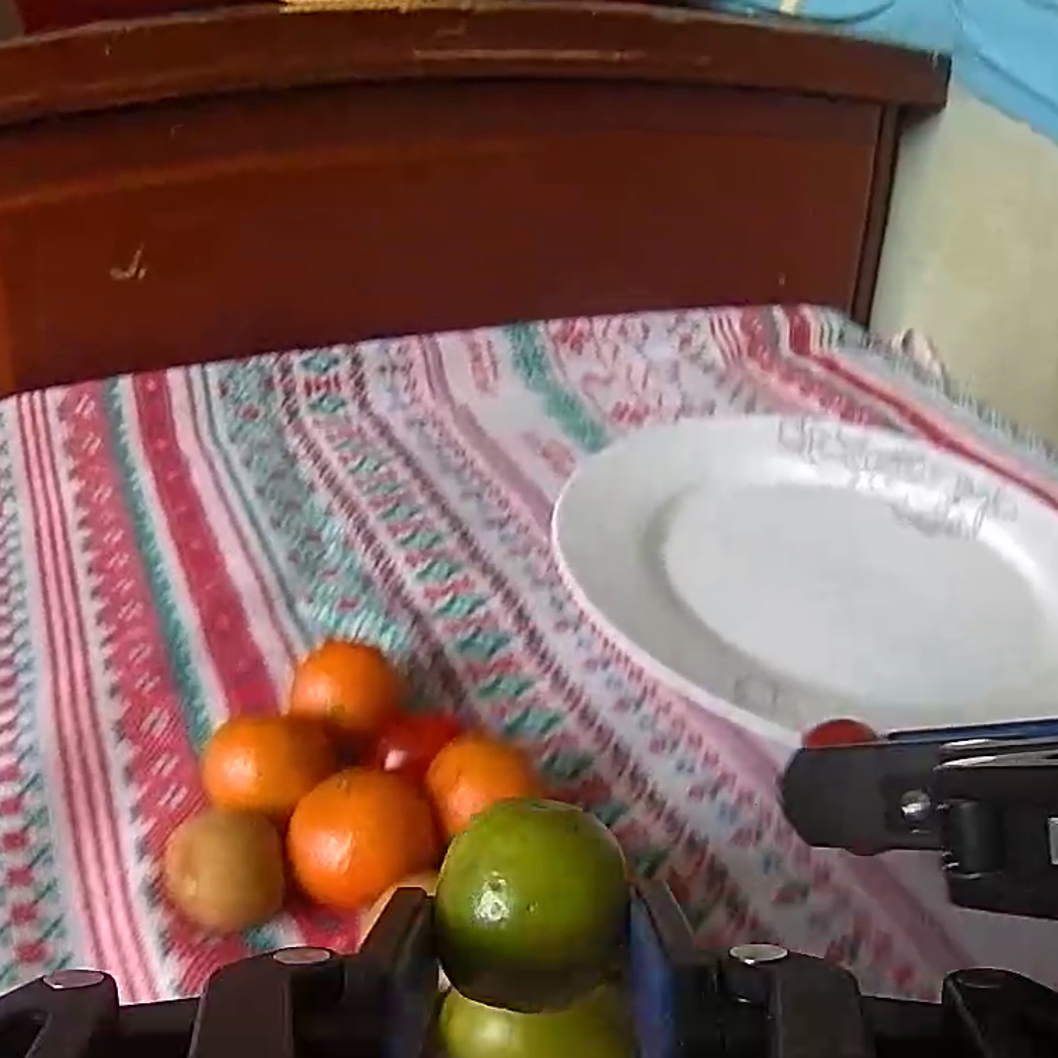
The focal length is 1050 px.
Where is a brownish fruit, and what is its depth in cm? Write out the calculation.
Location: (226, 870)
Edge pixels: (224, 808), (224, 935)
Apparent span = 935 - 808 = 127 px
Actual span ≈ 2.7 cm
Depth = focal length × actual span / apparent span = 1050 × 2.7 / 127 = 22.3 cm
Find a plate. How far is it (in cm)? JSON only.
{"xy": [848, 576], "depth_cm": 33.6}
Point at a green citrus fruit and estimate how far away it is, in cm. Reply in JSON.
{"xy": [532, 901], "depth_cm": 13.9}
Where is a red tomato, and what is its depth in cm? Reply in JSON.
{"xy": [416, 740], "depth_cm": 24.7}
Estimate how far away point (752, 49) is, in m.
0.404
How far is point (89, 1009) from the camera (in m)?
0.089
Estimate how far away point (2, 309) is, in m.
0.354
